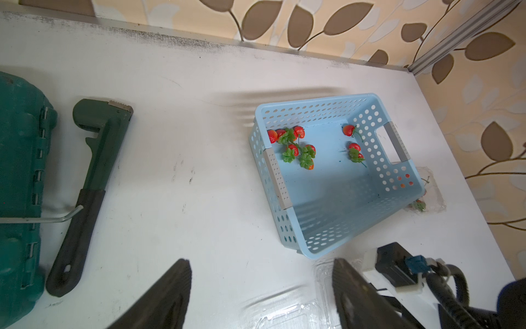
Where is the green pipe wrench left-right relative to the gripper fingers, and how far, in centimeters?
left: 21.9 cm
Where is the strawberry located at [298, 129] left-right relative to the gripper fingers, and how far, in centimeters?
right: 7.4 cm
Where is the light blue perforated plastic basket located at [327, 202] left-right relative to the gripper fingers, and how far, in centimeters?
right: 12.8 cm
In the tool frame, what's the up-or-down component of the offset to the green pipe wrench from the tool axis, in centimeters?
up: 2.7 cm
